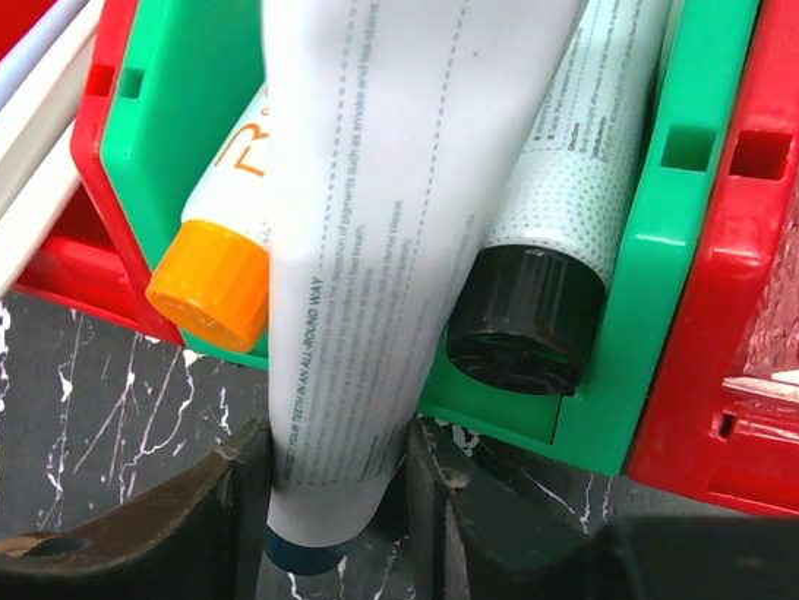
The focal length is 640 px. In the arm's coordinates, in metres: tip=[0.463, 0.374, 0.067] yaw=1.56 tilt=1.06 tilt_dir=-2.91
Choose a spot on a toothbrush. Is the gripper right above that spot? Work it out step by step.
Toothbrush: at (25, 223)
Spot straight below the gripper: (336, 432)
Error right in the image: about -0.094 m
Error up in the image: about 0.062 m
Image right, in the arm's axes = (cos(yaw), sin(yaw)) = (cos(1.56), sin(1.56)) = (0.011, 1.000)
Image up, in the arm's axes = (-sin(yaw), cos(yaw)) = (-1.000, 0.011)
Move = error right * image right + error up * image up = -0.094 * (0.011, 1.000) + 0.062 * (-1.000, 0.011) = (-0.063, -0.093) m
Target = tip + move = (0.463, 0.374) + (-0.063, -0.093) = (0.400, 0.281) m
Distance to move = sqrt((-0.063)^2 + (-0.093)^2) = 0.112 m
Lined up (within 0.02 m)? 0.112 >= 0.02, so no
